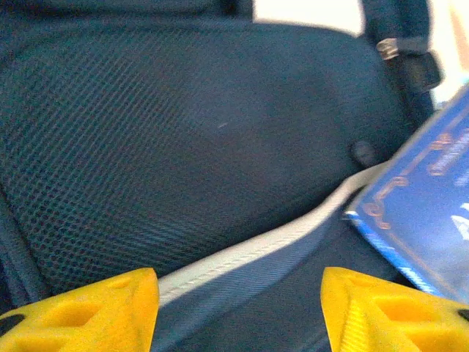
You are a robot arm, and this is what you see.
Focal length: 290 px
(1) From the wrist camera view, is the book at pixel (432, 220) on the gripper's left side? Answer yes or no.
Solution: No
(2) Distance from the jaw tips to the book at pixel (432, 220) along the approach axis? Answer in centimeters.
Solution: 6.9
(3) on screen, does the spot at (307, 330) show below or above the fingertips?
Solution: Below
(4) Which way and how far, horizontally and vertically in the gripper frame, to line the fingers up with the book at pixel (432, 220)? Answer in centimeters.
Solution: right 11.3; down 2.3
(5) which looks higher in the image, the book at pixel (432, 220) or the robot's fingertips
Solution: The book at pixel (432, 220)
